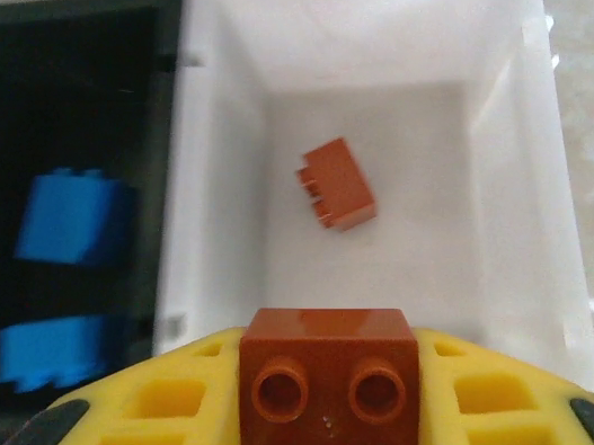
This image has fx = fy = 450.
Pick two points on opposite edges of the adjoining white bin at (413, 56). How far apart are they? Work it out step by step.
Actual size ≈ 12.0 cm
Edge pixels: (176, 133), (566, 168)
Size in pixels = √((566 − 176)² + (168 − 133)²) = 392 px
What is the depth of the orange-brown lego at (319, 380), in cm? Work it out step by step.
Actual size ≈ 3.0 cm
Edge pixels: (239, 380), (418, 380)
Size in pixels = 418 − 239 = 179 px
Depth = focal length × actual size / size in pixels = 450 × 3.0 / 179 = 7.5 cm
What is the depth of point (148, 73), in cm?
21.6
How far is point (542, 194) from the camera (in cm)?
12.5
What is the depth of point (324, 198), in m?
0.179
